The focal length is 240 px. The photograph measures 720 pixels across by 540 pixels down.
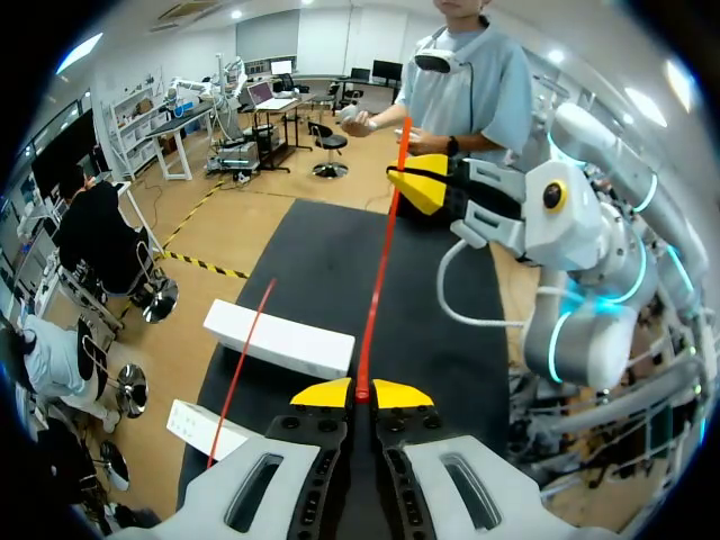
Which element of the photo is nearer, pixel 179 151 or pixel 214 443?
pixel 214 443

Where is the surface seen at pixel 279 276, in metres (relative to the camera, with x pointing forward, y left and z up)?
(0.575, 0.216, 0.004)

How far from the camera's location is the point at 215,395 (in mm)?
381

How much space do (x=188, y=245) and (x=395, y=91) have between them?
4161 mm

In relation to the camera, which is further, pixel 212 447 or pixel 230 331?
pixel 230 331

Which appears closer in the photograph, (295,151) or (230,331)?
(230,331)

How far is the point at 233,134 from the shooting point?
201.4 cm

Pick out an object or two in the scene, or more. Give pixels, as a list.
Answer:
- red tape (377,293)

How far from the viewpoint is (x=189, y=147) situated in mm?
2728

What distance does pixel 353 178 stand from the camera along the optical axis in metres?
2.319

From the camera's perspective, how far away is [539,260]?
0.160 metres

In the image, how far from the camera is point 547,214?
13.7 centimetres

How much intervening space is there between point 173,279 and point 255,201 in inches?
40.01

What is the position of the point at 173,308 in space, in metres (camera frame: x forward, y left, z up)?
(1.242, 1.319, -0.212)

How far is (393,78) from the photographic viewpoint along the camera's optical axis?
10.085 feet

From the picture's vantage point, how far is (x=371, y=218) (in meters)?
0.741

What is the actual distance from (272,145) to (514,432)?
10.837 feet

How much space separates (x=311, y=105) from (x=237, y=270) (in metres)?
4.102
